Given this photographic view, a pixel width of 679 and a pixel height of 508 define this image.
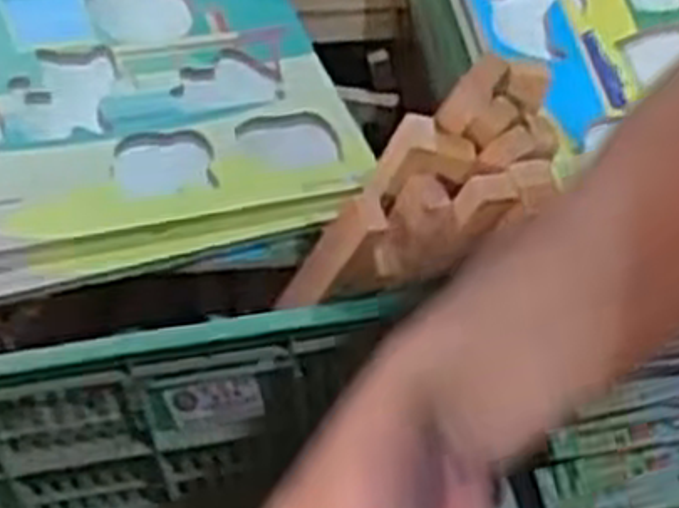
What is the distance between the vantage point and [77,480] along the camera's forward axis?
87.7 centimetres

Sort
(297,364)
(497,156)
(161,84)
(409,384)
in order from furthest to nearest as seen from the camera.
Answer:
(161,84) → (297,364) → (497,156) → (409,384)

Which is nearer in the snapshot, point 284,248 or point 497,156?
point 497,156

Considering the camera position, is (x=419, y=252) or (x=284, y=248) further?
(x=284, y=248)

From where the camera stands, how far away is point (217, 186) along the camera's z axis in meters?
0.855

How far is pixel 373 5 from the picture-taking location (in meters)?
1.054

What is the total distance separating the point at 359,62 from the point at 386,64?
0.108 feet

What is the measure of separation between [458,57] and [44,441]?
0.414 m

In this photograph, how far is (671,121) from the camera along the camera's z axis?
0.467m

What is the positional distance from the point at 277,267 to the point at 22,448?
209mm

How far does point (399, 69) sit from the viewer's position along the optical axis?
101.8cm

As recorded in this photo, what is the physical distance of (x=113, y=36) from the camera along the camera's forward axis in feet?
2.991

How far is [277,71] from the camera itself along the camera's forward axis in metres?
0.937

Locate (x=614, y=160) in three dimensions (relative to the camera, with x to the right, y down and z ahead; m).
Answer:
(0.098, -0.034, 0.459)

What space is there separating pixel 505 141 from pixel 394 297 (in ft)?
0.391

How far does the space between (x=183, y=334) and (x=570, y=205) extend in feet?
1.200

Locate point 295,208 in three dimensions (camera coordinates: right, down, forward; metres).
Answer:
(-0.030, -0.031, 0.873)

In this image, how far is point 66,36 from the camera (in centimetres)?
90.2

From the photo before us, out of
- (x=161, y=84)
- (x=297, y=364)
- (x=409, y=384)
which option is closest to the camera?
(x=409, y=384)

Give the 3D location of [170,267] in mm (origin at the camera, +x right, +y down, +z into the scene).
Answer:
(-112, 9, 846)

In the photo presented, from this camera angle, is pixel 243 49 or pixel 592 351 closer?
pixel 592 351

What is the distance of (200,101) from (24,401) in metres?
0.244

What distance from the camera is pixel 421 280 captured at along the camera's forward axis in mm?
768
